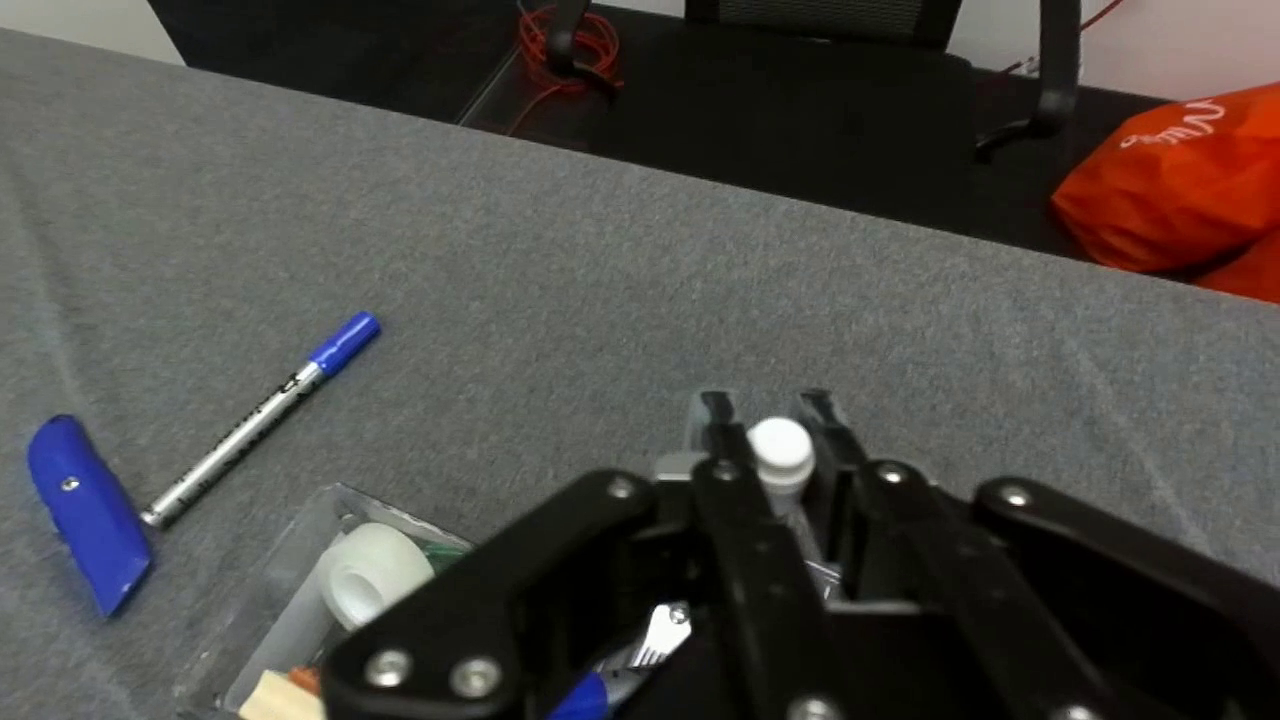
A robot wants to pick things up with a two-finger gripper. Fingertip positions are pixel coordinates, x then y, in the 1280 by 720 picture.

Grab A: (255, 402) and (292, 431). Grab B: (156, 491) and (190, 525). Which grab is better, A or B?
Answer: A

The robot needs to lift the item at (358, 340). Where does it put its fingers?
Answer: [[262, 387], [298, 437]]

